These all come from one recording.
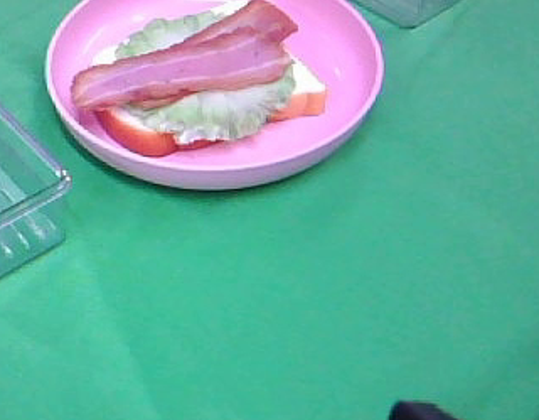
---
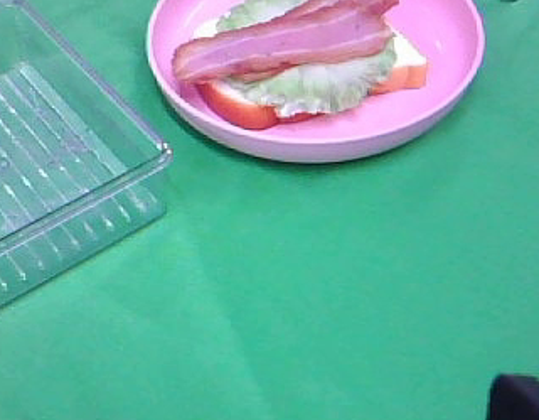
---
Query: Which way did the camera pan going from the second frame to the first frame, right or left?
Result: Right.
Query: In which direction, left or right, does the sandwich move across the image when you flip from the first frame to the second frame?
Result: Right.
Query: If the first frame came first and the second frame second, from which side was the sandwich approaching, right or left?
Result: Left.
